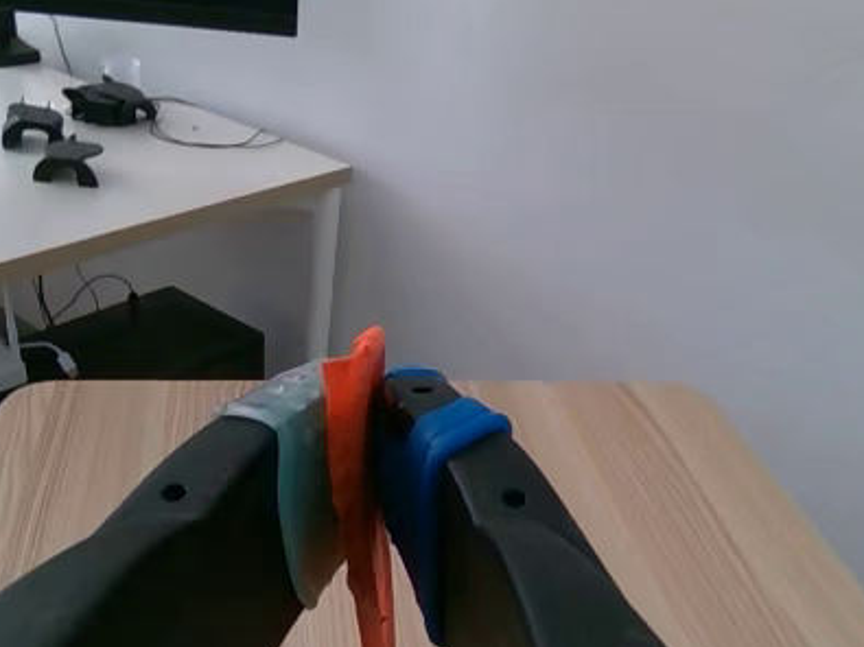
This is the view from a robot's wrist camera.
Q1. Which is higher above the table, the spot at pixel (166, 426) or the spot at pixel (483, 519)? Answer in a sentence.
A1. It's the spot at pixel (483, 519).

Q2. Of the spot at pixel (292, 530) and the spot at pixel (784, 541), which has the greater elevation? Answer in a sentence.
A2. The spot at pixel (292, 530) is higher.

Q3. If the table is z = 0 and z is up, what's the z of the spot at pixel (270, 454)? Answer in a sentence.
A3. It's 33.9 cm up.

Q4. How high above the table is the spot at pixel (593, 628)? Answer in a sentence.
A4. It's 35.0 cm up.

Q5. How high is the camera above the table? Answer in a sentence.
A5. It's 39.9 cm up.

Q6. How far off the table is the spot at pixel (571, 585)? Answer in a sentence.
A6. It's 34.8 cm up.

